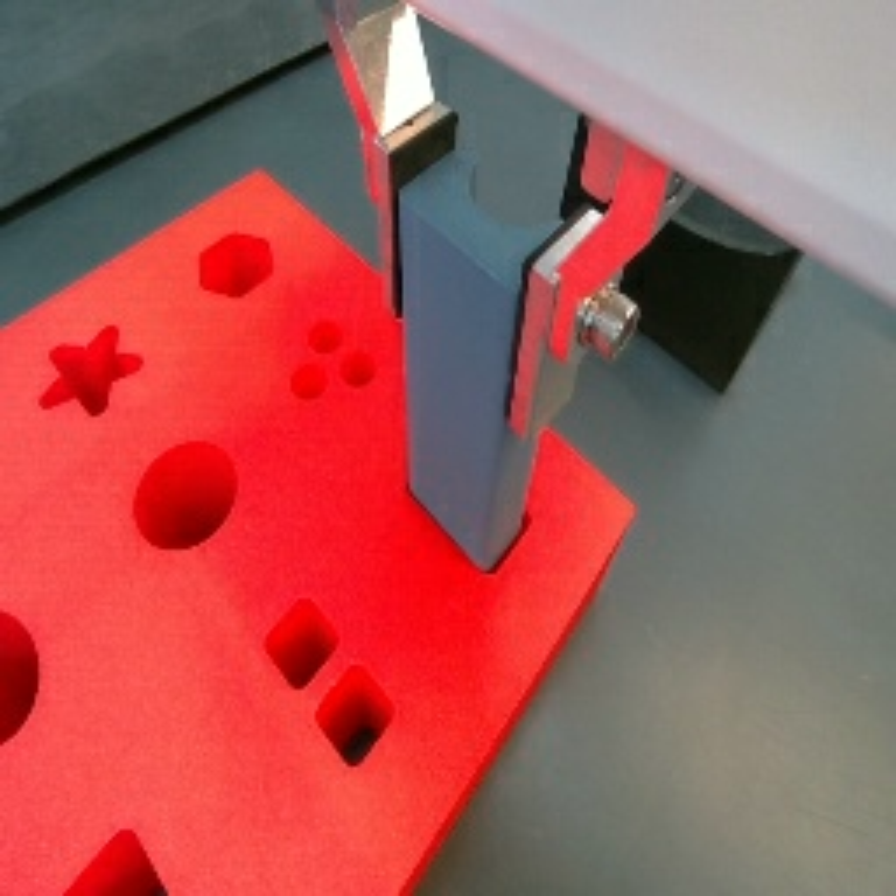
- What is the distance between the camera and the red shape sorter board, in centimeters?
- 16.7 cm.
